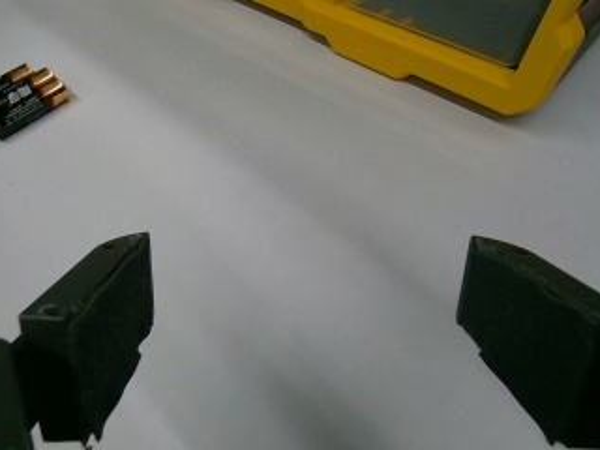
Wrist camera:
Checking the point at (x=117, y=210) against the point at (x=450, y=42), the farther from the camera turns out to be the point at (x=450, y=42).
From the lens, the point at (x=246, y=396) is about 0.144 m away.
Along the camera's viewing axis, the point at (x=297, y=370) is 0.150 m out.
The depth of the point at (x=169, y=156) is 0.216 m.
